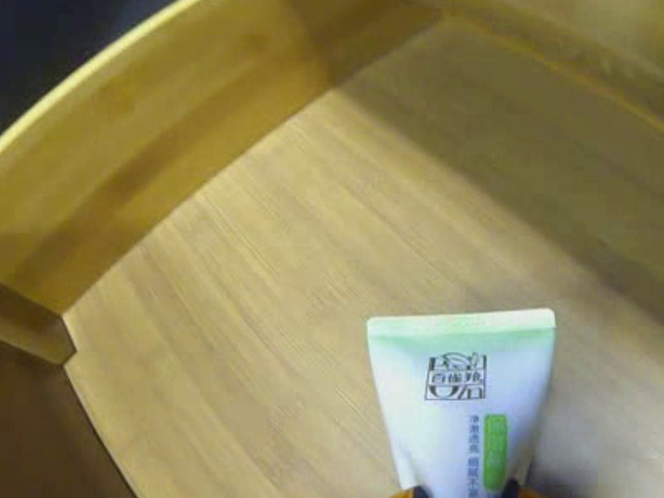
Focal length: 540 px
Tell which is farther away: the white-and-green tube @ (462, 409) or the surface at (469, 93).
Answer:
surface at (469, 93)
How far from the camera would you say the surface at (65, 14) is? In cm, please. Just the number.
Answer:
65.6
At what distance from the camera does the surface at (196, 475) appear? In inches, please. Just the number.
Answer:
7.8
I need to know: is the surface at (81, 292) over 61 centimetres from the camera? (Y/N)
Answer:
N
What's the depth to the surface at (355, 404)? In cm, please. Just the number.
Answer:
19.5
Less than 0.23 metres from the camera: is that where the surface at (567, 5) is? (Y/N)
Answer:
Y
